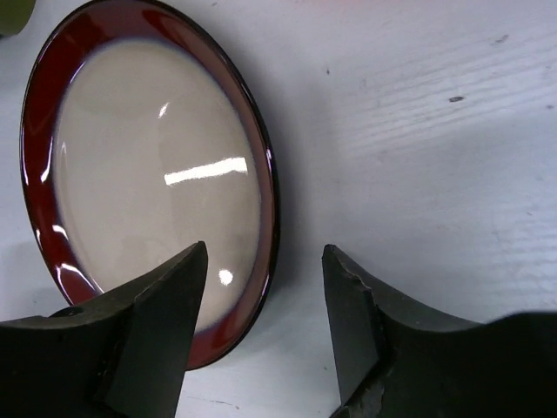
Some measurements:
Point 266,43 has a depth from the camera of 15.1 centimeters.
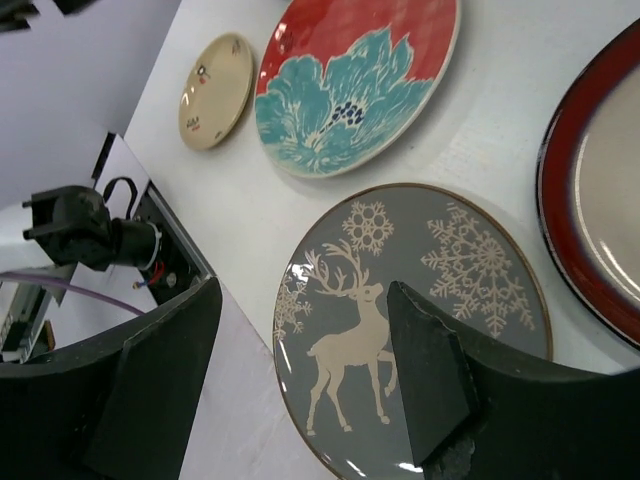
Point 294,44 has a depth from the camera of 39.3 centimeters.
